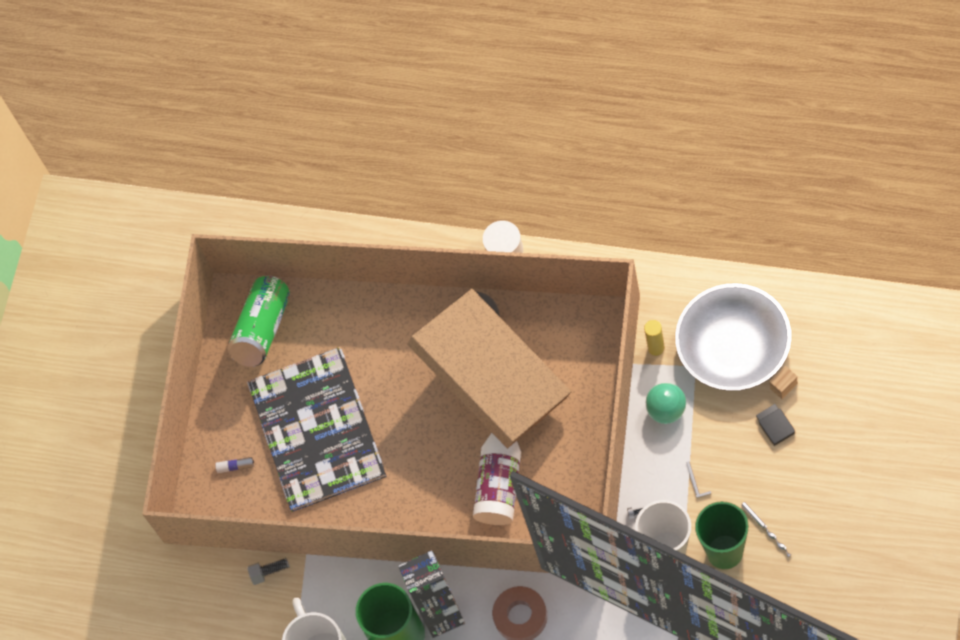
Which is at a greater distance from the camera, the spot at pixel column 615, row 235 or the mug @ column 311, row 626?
The spot at pixel column 615, row 235
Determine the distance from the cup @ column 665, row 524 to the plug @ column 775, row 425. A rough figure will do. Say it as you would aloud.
Twenty centimetres
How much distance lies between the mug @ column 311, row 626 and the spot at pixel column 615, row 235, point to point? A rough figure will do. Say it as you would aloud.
One hundred forty centimetres
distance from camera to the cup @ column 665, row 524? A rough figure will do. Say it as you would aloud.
Three hundred thirty-six centimetres
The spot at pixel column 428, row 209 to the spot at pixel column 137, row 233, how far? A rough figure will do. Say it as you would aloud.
One hundred five centimetres
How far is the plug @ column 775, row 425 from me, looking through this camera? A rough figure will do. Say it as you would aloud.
Three hundred forty-two centimetres
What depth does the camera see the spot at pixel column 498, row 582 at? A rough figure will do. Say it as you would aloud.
Three hundred thirty-nine centimetres
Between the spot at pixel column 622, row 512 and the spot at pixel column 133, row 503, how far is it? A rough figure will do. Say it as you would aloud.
Sixty-six centimetres
